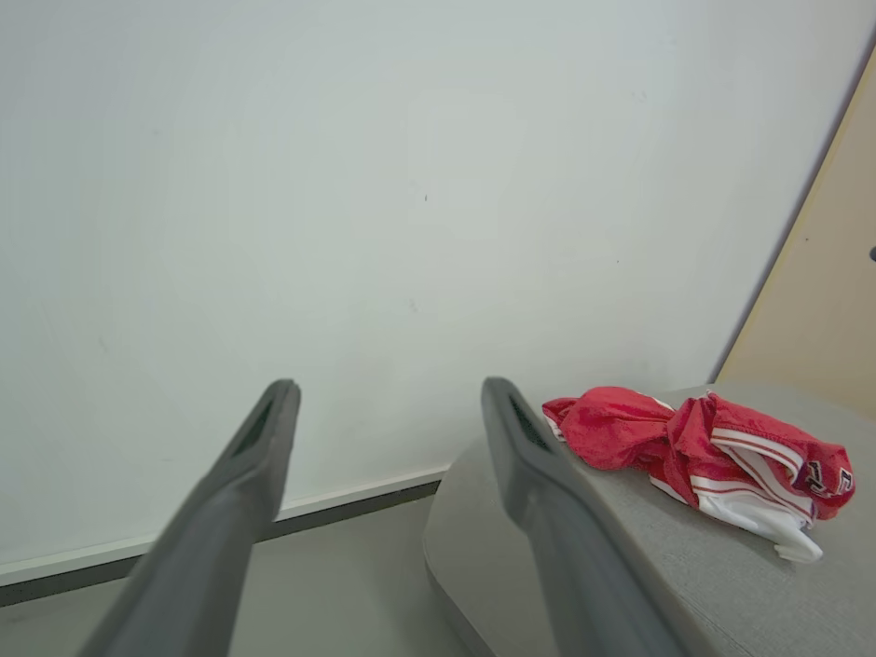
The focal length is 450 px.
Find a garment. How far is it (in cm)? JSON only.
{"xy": [732, 459], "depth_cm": 46.3}
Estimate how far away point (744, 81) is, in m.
0.94
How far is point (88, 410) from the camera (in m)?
0.54
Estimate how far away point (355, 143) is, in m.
0.58
